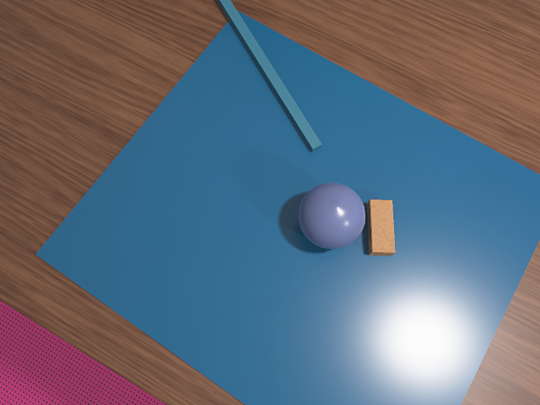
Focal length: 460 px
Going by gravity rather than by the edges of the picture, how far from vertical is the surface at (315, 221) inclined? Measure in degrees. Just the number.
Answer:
47
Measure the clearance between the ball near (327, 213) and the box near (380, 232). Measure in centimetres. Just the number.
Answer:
1.3
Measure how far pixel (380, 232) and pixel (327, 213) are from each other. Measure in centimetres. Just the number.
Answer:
7.7
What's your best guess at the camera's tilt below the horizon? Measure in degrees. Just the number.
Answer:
72
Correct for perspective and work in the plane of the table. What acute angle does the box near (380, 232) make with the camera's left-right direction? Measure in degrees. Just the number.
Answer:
88
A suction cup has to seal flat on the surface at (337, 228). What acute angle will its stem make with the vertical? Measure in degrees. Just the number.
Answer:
38
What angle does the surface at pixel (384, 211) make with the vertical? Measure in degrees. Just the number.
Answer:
90
